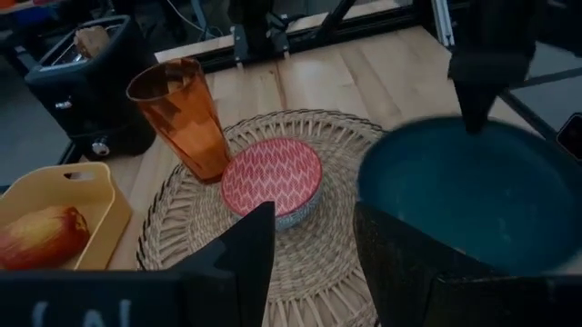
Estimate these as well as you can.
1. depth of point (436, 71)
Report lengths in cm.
approximately 53.0 centimetres
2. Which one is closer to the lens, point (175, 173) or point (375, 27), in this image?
point (175, 173)
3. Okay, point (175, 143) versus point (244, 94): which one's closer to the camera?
point (175, 143)
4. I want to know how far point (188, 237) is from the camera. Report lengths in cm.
approximately 37.5 centimetres
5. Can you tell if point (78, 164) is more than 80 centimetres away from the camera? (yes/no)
no
